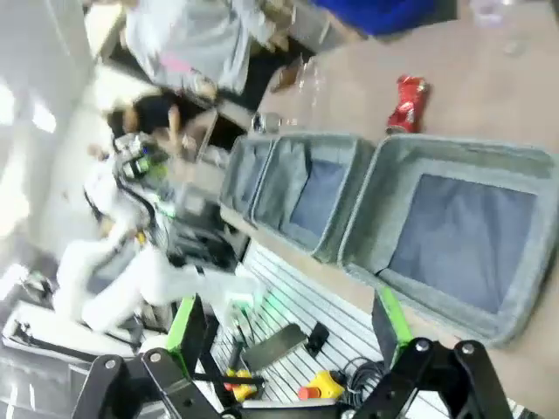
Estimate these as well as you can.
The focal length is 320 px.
depth difference (the spot at pixel x=266, y=323 farther than the spot at pixel x=431, y=291) (millimeters): 552
straight-line distance the spot at pixel x=415, y=121 to the spot at pixel x=266, y=323 (millimeters): 732
the spot at pixel x=78, y=62 vs the spot at pixel x=320, y=252 closest: spot at pixel x=320, y=252
the spot at pixel x=320, y=252 to the spot at pixel x=78, y=62 straight line (millimeters): 4950
farther object (the spot at pixel x=14, y=218 | the spot at pixel x=415, y=121): spot at pixel x=14, y=218
range the spot at pixel x=284, y=200 to the spot at pixel x=431, y=291 (millimeters): 430
viewer distance to the spot at pixel x=284, y=200 (millimeters): 751
